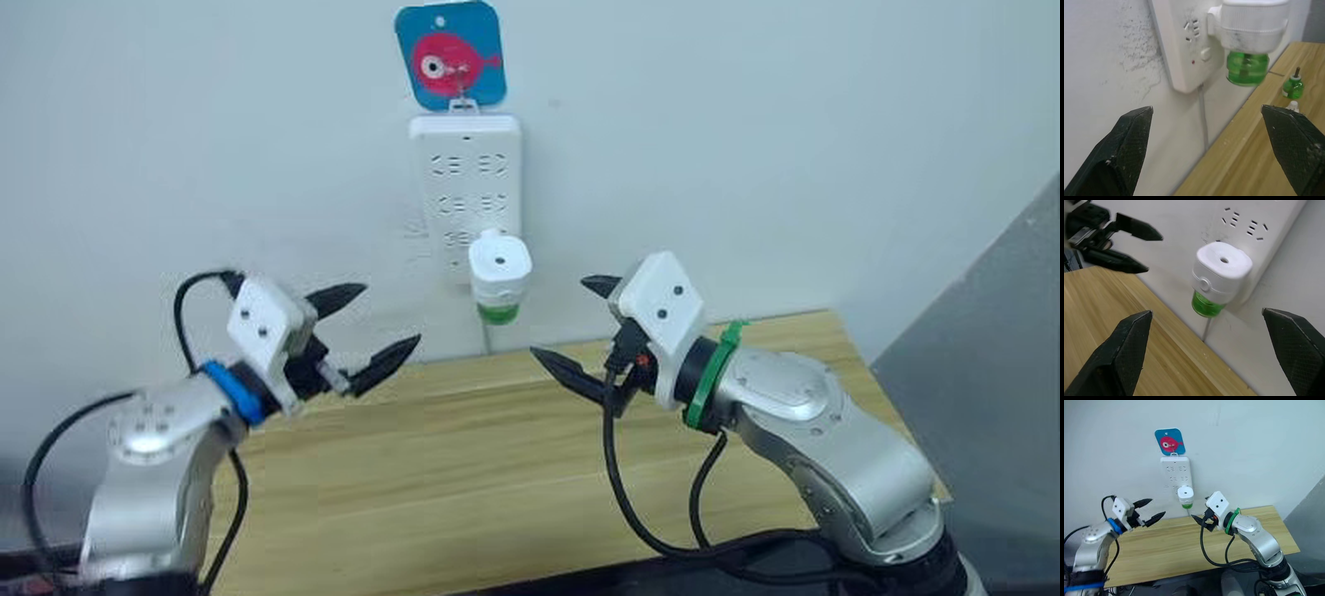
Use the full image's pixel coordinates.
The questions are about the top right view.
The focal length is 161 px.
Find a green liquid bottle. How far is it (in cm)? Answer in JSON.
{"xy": [1246, 68], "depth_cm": 17.0}
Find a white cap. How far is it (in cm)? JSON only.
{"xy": [1292, 106], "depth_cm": 35.0}
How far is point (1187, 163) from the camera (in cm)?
29.5
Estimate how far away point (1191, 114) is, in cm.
24.3
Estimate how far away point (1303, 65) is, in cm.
47.8
